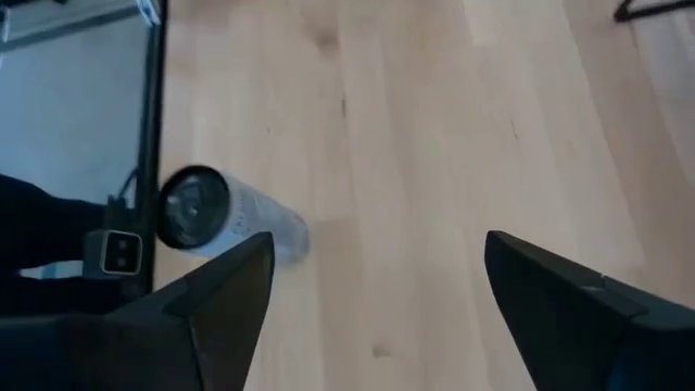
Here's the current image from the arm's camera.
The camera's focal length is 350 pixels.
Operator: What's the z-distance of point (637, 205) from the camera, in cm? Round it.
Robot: 30
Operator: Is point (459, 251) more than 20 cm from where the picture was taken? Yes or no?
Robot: yes
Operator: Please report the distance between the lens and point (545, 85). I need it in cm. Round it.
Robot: 34
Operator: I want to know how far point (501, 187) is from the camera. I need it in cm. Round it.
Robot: 33
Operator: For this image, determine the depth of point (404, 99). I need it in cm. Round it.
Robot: 37
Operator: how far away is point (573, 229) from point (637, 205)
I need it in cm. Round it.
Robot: 6
